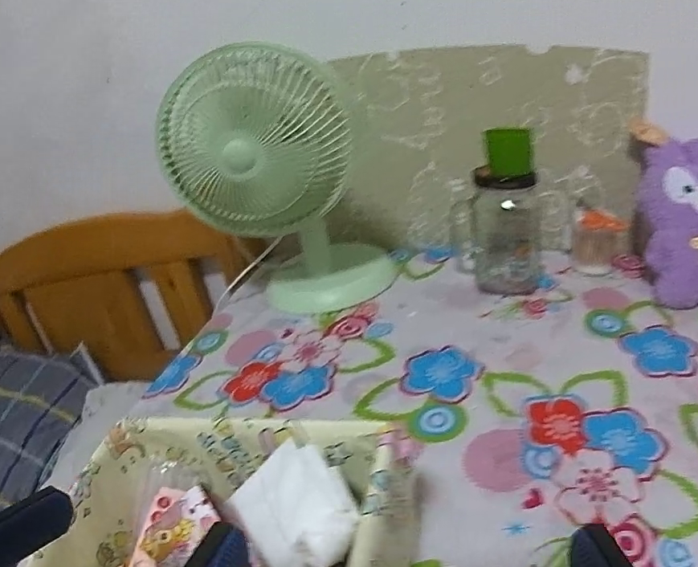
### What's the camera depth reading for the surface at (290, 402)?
~446 mm.

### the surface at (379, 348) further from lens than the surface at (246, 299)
No.

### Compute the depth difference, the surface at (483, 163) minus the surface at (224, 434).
~350 mm.

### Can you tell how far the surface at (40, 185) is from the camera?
~869 mm.

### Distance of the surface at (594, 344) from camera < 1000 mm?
Yes.

